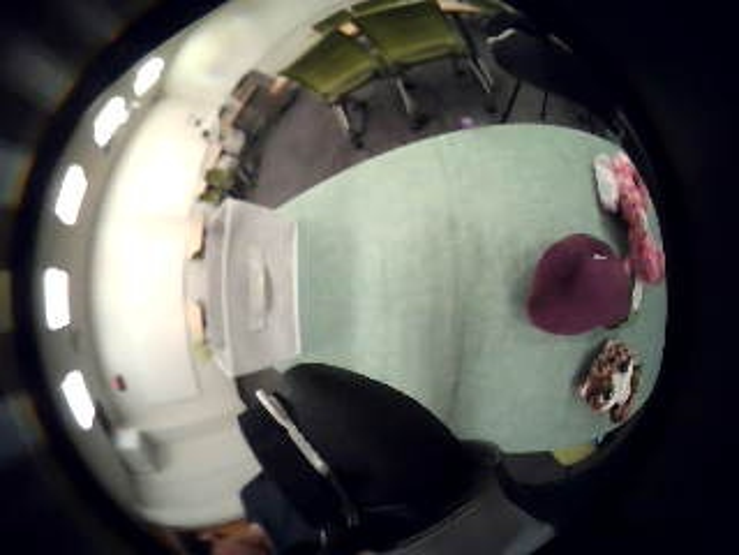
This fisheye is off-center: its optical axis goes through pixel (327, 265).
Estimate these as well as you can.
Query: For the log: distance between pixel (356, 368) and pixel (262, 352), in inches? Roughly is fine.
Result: Roughly 8 in.
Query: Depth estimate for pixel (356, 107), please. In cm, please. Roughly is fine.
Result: 133 cm or so.
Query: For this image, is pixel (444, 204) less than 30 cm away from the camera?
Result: yep
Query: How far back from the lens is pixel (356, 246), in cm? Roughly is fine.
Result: Pixel (356, 246) sits about 30 cm away.
